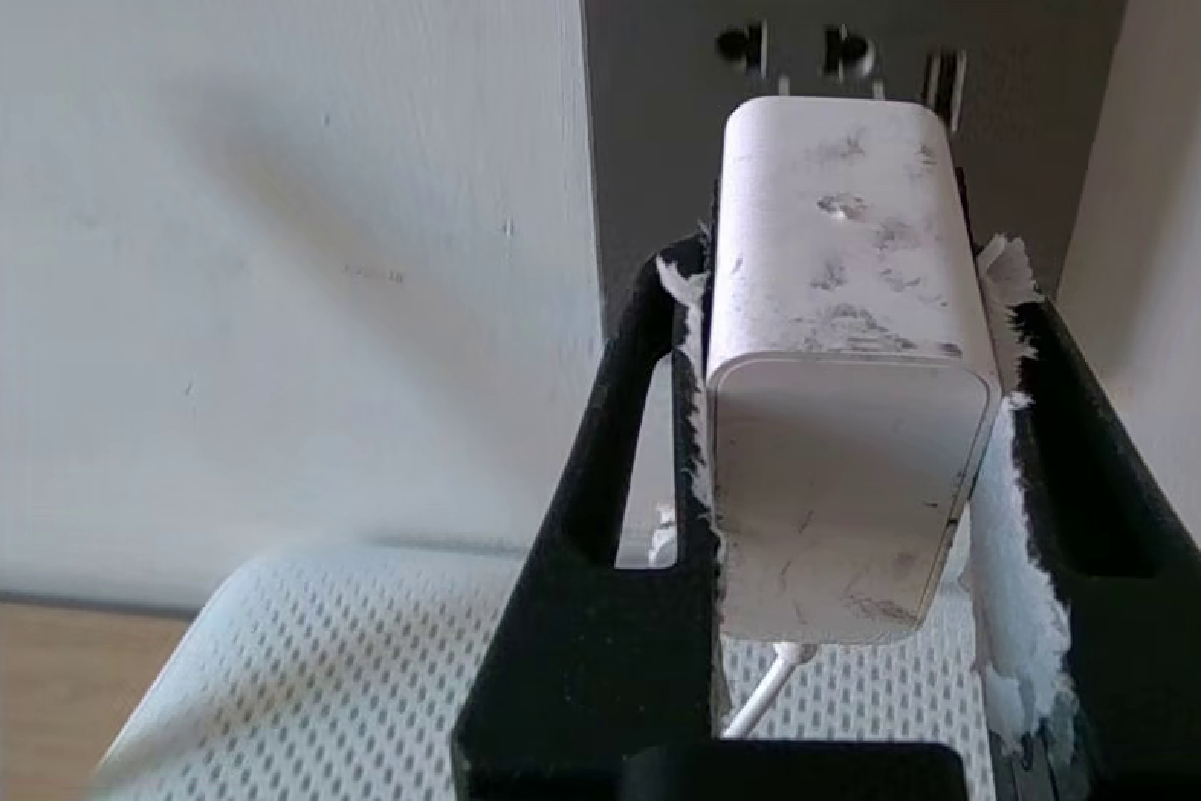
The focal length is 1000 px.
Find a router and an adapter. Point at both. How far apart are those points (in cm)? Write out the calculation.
Router: pixel (376, 700), depth ~ 22.2 cm
Adapter: pixel (844, 363), depth ~ 9.6 cm
Gap in the image plane ~ 12.3 cm
Depth gap = 22.2 - 9.6 = 12.6 cm
Distance = sqrt(gap in the image plane**2 + depth gap**2) = sqrt(12.3**2 + 12.6**2) = 17.6 cm
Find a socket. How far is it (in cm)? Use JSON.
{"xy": [857, 11], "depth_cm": 17.2}
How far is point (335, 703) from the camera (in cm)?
22.1
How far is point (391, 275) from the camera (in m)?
0.22
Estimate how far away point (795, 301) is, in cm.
10.1
